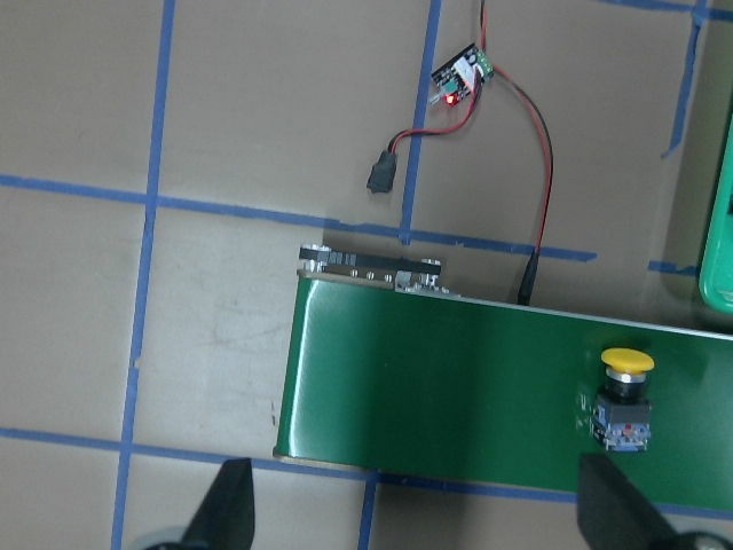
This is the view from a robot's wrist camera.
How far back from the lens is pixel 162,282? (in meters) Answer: 0.501 meters
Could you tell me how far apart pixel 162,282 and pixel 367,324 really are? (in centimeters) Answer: 20.8 centimeters
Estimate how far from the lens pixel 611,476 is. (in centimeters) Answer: 12.9 centimeters
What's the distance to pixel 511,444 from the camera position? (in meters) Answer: 0.446 meters
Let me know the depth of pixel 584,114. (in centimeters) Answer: 49.8 centimeters
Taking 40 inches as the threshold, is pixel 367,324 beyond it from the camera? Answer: nope
